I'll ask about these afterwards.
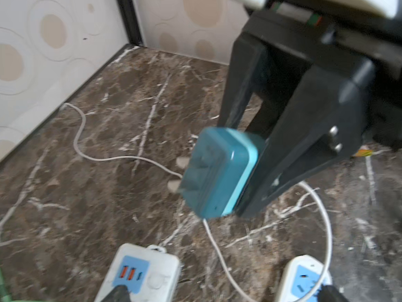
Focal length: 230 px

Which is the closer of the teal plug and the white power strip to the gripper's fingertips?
The teal plug.
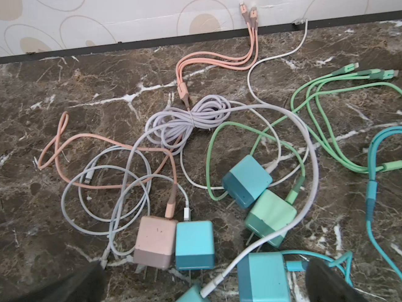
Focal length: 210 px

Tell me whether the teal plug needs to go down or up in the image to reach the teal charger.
Up.
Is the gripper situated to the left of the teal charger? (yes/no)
Yes.
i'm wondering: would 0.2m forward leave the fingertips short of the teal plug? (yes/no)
No.
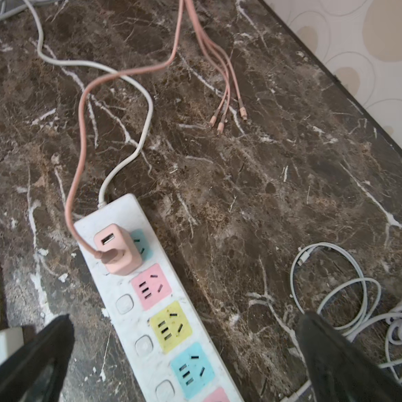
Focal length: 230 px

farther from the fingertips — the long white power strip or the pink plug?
The long white power strip.
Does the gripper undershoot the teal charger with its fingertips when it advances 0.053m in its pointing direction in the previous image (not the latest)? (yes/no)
Yes.
